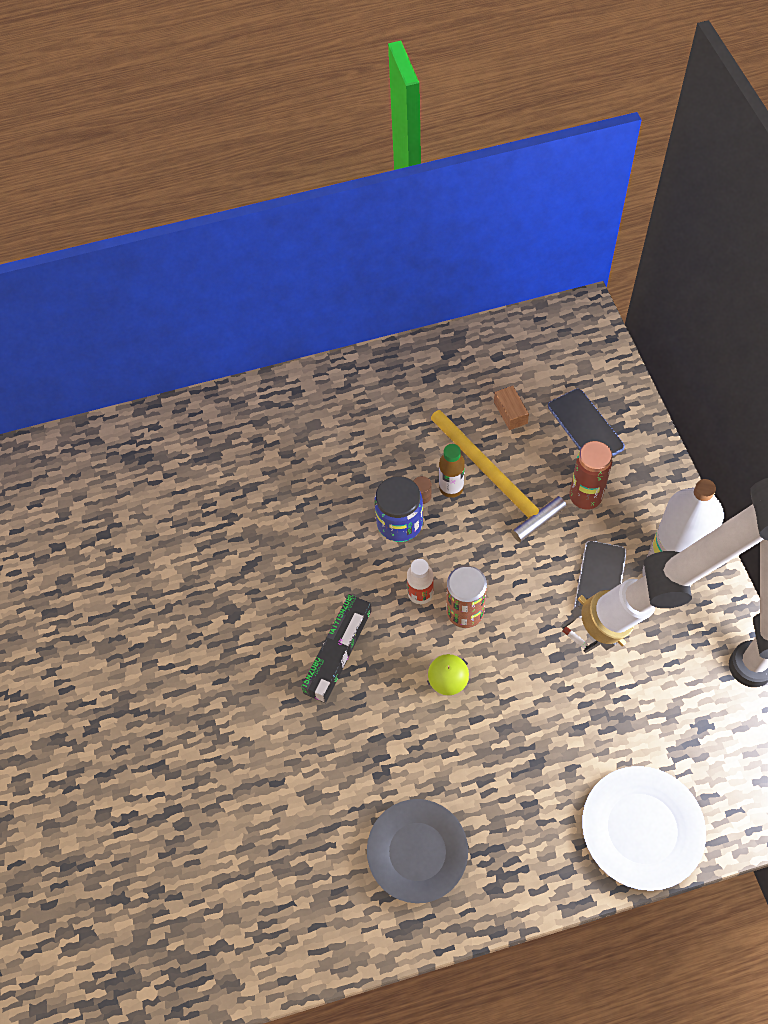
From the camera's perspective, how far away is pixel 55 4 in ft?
13.651

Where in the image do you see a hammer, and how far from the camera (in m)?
[501, 481], 1.989 m

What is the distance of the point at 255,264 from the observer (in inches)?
75.18

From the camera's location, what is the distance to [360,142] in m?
3.737

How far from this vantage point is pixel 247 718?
1.822 m

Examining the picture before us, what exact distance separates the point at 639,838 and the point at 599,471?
23.82 inches

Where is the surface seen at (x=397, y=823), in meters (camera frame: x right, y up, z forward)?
(0.021, -0.495, 1.721)

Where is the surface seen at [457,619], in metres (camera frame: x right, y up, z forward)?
(0.126, -0.184, 1.853)

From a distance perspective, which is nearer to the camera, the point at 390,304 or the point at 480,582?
the point at 480,582

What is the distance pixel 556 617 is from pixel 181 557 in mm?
683

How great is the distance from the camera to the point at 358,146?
3.729m

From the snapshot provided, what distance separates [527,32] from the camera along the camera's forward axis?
396.6 centimetres

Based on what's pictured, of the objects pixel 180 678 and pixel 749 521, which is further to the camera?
pixel 180 678

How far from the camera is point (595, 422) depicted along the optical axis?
2.060m

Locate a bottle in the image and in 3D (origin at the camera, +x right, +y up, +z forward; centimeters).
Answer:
(451,471), at (12.0, 7.2, 192.4)

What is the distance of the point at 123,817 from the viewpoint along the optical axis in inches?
69.01

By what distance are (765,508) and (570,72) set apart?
2997mm

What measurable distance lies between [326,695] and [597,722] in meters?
0.452

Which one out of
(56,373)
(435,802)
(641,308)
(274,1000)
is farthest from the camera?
(641,308)
